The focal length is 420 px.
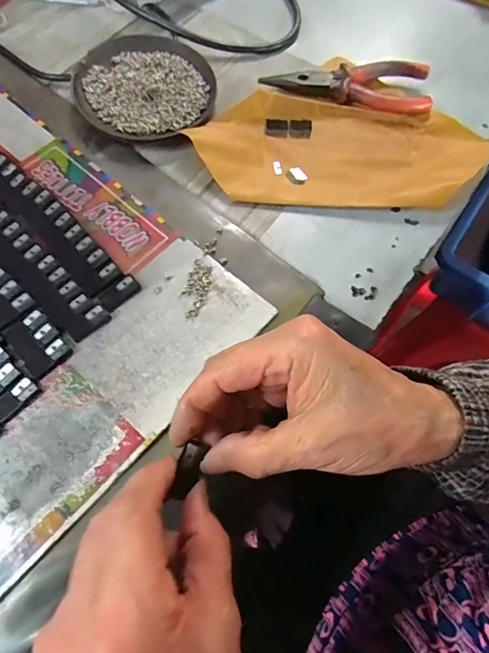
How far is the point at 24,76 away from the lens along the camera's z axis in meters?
0.372

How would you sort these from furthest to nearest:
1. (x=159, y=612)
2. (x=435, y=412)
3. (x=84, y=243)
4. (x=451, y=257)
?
(x=451, y=257)
(x=84, y=243)
(x=435, y=412)
(x=159, y=612)

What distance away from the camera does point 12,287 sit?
0.282 meters

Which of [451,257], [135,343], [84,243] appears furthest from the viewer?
[451,257]

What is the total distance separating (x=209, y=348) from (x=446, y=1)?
18.14 inches

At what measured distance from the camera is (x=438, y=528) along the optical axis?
329 mm

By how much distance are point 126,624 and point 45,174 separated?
30.8cm

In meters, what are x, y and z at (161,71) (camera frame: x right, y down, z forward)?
(-0.070, -0.215, 0.356)

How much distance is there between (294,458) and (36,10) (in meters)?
0.489

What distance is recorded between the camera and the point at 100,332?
10.75 inches

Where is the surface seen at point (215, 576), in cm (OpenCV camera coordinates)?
(-1.1, 9.9, 16.7)

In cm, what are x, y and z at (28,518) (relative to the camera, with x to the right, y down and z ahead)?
(-11.7, 10.3, 22.8)

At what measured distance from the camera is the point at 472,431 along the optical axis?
0.632 feet

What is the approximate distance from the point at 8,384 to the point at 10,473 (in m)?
0.052

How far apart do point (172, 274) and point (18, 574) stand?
7.54 inches

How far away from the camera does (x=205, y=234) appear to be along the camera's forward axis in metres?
0.308

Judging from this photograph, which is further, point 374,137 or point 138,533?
point 374,137

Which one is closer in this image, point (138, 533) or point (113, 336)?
point (138, 533)

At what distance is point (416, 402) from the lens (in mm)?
187

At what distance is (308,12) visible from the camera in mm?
438

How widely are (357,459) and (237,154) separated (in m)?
0.255

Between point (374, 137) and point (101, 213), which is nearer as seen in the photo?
point (101, 213)

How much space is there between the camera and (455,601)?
23.9 centimetres
